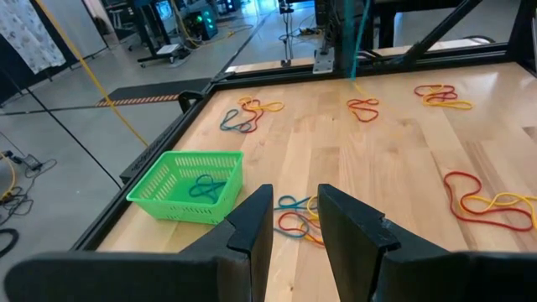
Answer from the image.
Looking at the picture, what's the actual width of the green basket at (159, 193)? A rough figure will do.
159 millimeters
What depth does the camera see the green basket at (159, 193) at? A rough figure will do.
446 millimeters
